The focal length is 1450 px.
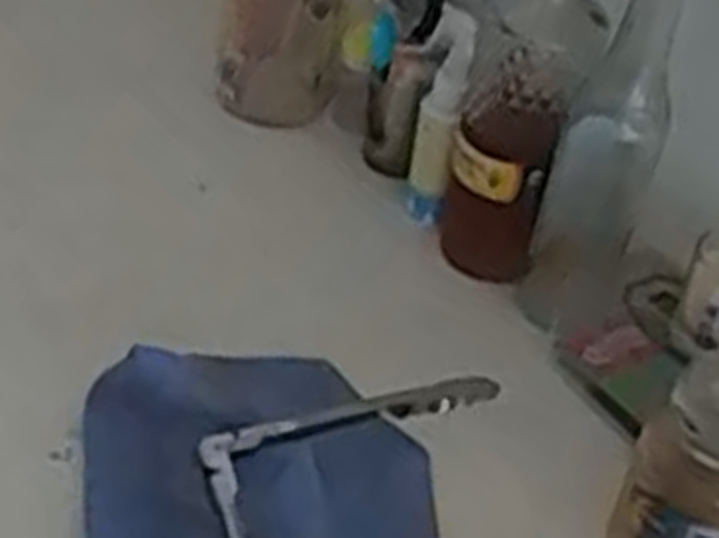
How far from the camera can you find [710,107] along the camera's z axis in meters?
0.847

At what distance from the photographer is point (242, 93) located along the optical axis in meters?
1.080

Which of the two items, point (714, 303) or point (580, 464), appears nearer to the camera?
point (714, 303)

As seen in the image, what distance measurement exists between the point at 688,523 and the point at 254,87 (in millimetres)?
485

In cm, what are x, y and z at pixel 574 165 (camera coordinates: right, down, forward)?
(13.2, -6.4, 90.5)

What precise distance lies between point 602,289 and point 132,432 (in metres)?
0.308

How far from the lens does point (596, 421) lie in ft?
2.959

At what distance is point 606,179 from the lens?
0.891 meters

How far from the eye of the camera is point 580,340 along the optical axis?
0.900m

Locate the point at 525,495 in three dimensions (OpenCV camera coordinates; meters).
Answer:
(0.098, 0.134, 0.878)

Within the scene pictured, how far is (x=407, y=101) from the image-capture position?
3.253 feet

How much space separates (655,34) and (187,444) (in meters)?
0.356

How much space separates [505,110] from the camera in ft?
2.957

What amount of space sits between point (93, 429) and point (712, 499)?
32.3 cm

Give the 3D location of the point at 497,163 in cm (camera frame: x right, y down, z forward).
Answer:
(8.6, -6.6, 91.4)

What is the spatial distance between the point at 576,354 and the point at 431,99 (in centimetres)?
19.6

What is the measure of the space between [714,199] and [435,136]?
19.7 cm

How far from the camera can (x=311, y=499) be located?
2.584 ft

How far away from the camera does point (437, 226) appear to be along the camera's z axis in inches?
38.75

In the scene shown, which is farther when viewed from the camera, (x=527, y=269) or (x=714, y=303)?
(x=527, y=269)
